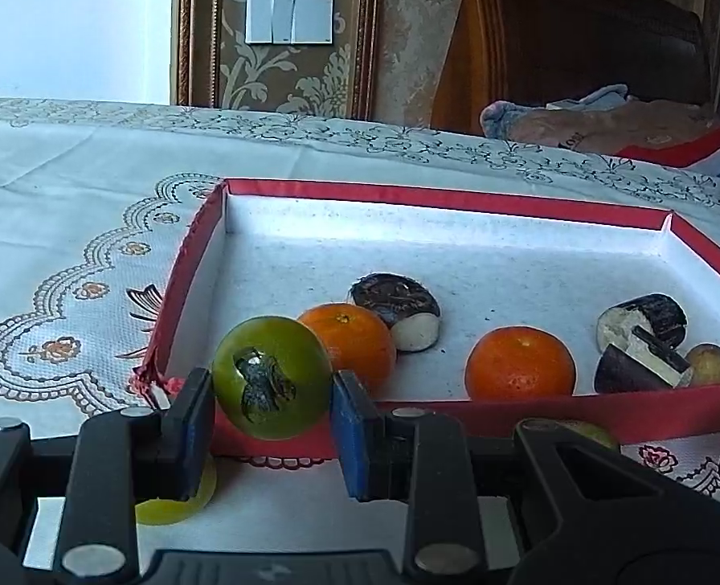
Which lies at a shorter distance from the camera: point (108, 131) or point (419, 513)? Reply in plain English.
From the camera's viewpoint, the closer of point (108, 131) and point (419, 513) is point (419, 513).
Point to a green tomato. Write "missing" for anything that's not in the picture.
(272, 388)
